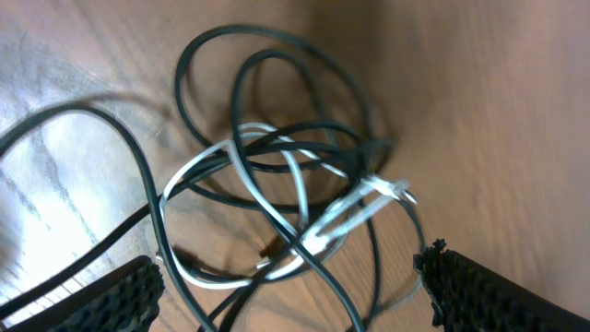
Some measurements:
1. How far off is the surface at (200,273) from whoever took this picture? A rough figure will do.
21 cm.
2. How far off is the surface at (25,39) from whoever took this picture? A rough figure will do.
15 cm.
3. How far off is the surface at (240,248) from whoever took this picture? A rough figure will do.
22 cm.
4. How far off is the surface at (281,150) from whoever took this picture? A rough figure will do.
20 cm.
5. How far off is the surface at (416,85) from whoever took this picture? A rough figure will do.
23 cm.
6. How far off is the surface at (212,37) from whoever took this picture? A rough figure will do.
18 cm.
